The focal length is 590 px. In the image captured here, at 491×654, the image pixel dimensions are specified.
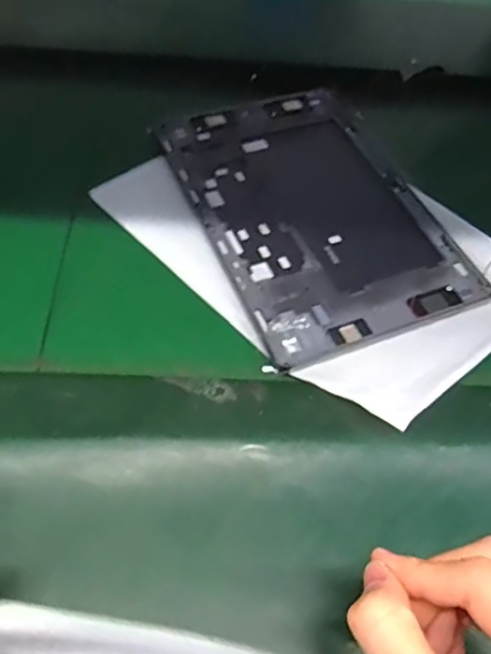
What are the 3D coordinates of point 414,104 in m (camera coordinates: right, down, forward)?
(0.154, -0.202, 0.526)

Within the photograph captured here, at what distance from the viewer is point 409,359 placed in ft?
1.18

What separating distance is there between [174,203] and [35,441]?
0.20 metres

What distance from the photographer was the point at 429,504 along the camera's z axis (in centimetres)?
31.4

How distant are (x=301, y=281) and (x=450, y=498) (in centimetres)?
16.7

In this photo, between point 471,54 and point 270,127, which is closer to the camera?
point 270,127

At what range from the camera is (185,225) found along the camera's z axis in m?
0.42

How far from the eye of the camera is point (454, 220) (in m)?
0.45

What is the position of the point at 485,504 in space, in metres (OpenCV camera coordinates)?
(0.130, 0.096, 0.316)

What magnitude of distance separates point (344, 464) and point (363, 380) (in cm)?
5.3

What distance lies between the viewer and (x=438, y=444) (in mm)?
333

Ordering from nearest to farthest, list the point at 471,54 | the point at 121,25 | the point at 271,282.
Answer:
the point at 271,282 → the point at 121,25 → the point at 471,54

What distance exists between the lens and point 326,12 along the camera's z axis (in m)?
0.76

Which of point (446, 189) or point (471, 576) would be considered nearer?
point (471, 576)

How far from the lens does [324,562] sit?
0.30m

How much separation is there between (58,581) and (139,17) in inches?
26.04

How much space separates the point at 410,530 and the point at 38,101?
0.48 metres

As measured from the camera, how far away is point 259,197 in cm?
44.9

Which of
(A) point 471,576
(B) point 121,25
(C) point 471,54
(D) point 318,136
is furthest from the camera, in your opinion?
(C) point 471,54

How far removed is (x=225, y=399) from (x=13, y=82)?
388 millimetres

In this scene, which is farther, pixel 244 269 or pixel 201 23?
pixel 201 23

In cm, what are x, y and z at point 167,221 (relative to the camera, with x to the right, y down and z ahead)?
(-5.6, -7.7, 42.7)

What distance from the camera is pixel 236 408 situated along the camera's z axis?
33.7 centimetres
